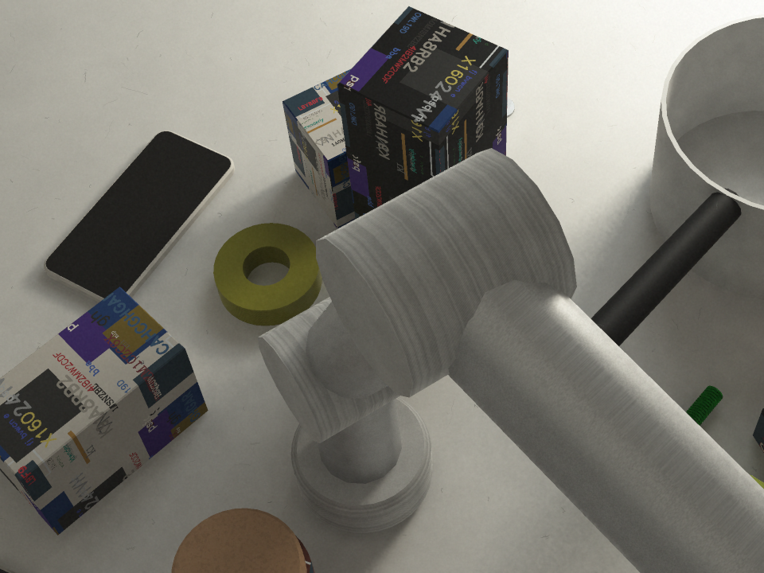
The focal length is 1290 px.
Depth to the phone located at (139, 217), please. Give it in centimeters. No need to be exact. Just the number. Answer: 91
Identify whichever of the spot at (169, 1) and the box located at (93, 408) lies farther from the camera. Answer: spot at (169, 1)
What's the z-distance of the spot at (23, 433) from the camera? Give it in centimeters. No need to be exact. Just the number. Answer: 74
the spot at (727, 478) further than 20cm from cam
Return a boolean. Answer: True
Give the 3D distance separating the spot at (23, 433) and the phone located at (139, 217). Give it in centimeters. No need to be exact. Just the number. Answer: 22
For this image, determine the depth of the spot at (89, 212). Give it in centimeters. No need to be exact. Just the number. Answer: 91
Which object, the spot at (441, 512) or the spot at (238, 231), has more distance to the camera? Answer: spot at (238, 231)
